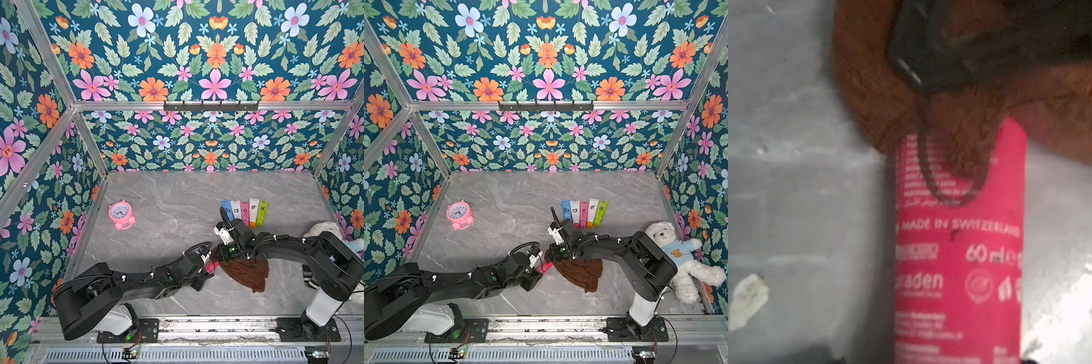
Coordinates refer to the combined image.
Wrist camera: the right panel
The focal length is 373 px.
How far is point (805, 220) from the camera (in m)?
0.104
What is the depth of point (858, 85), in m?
0.104
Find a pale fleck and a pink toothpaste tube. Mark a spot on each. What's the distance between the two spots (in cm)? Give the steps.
Pale fleck: at (748, 299), depth ≈ 9.7 cm
Pink toothpaste tube: at (959, 282), depth ≈ 8.6 cm
Difference in the image plane ≈ 5.5 cm
Depth difference = 9.7 − 8.6 = 1.1 cm
Distance = √(difference in the image plane² + depth difference²) = √(5.5² + 1.1²) = 5.6 cm
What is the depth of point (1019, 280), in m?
0.093
